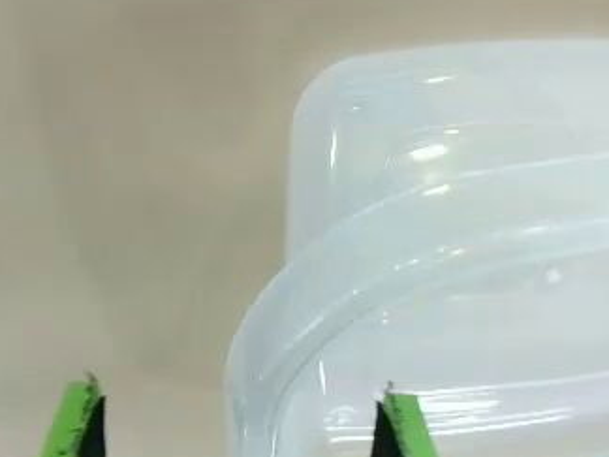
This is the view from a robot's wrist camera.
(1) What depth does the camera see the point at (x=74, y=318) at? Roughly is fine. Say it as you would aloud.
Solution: Twenty-one centimetres
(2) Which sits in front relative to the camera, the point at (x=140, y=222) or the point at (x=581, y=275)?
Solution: The point at (x=140, y=222)
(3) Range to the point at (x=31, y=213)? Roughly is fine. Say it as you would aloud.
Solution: Nineteen centimetres
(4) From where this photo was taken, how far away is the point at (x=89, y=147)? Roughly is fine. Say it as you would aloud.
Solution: Eighteen centimetres
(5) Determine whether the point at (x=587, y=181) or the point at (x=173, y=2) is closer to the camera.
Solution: The point at (x=173, y=2)
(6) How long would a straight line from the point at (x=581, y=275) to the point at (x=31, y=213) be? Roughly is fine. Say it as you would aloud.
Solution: Eighteen centimetres
